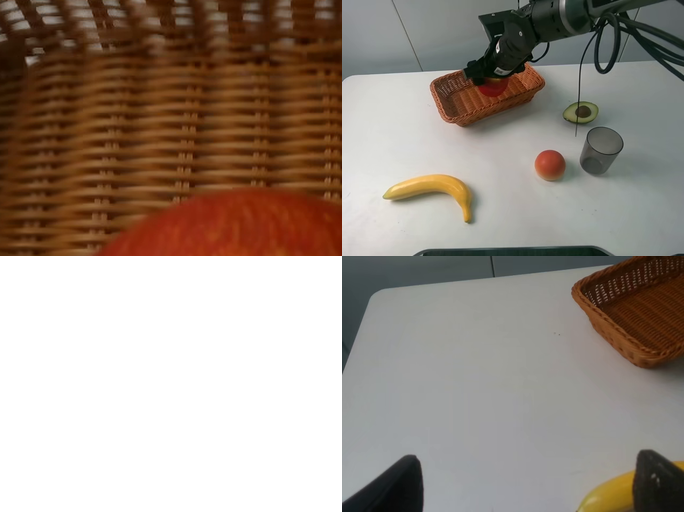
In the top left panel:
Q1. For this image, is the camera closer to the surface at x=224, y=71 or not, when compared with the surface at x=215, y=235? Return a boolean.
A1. False

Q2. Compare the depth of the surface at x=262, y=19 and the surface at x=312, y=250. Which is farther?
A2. The surface at x=262, y=19

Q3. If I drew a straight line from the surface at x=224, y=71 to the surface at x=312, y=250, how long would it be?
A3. 0.183m

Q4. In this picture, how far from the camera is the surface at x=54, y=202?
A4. 0.264m

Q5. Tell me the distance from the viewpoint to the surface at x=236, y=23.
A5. 0.267m

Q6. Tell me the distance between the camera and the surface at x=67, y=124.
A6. 0.277m

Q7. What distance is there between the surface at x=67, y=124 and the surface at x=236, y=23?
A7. 0.075m

